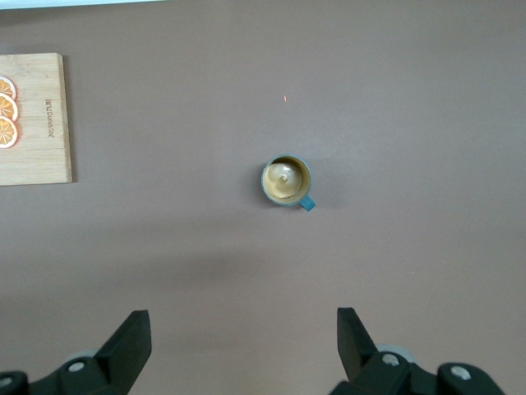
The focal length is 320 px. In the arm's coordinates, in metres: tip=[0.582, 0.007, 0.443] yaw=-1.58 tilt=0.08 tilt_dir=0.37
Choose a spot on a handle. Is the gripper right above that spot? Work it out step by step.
Handle: at (307, 203)
Going straight down, the gripper lands at: (263, 219)
Error right in the picture ≈ 0.080 m
Error up in the picture ≈ 0.031 m
Picture right, in the arm's axes = (cos(yaw), sin(yaw)) = (cos(-1.58), sin(-1.58)) = (-0.009, -1.000)
Picture up, in the arm's axes = (-sin(yaw), cos(yaw)) = (1.000, -0.009)
Move = error right · picture right + error up · picture up = 0.080 · (-0.009, -1.000) + 0.031 · (1.000, -0.009) = (0.030, -0.080) m
Target = tip + move = (0.582, 0.007) + (0.030, -0.080) = (0.612, -0.073) m
Length of the move = √(0.030² + (-0.080)²) = 0.085 m
Lined up (within 0.02 m)? 0.085 ≥ 0.02, so no
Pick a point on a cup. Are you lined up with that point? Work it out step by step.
Cup: at (285, 176)
Going straight down, the gripper lands at: (263, 219)
Error right in the picture ≈ 0.041 m
Error up in the picture ≈ 0.080 m
Picture right, in the arm's axes = (cos(yaw), sin(yaw)) = (cos(-1.58), sin(-1.58)) = (-0.009, -1.000)
Picture up, in the arm's axes = (-sin(yaw), cos(yaw)) = (1.000, -0.009)
Move = error right · picture right + error up · picture up = 0.041 · (-0.009, -1.000) + 0.080 · (1.000, -0.009) = (0.080, -0.042) m
Target = tip + move = (0.582, 0.007) + (0.080, -0.042) = (0.662, -0.035) m
Length of the move = √(0.080² + (-0.042)²) = 0.090 m
Lined up (within 0.02 m)? 0.090 ≥ 0.02, so no
